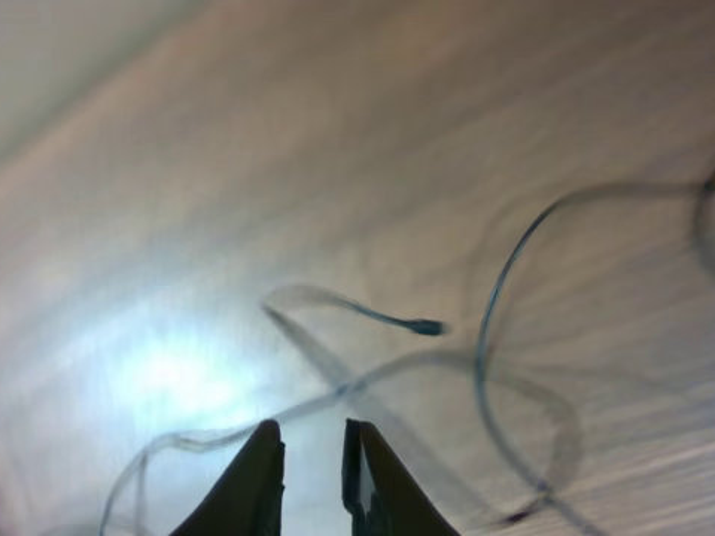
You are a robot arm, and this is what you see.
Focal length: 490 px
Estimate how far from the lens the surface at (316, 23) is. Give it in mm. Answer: 444 mm.
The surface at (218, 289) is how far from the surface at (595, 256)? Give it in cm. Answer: 31.0 cm.
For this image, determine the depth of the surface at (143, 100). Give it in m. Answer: 0.500 m.
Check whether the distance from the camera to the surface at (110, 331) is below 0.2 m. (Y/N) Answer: N.
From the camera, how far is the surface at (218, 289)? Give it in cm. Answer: 44.2 cm.
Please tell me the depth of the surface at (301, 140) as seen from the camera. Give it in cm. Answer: 43.3 cm.
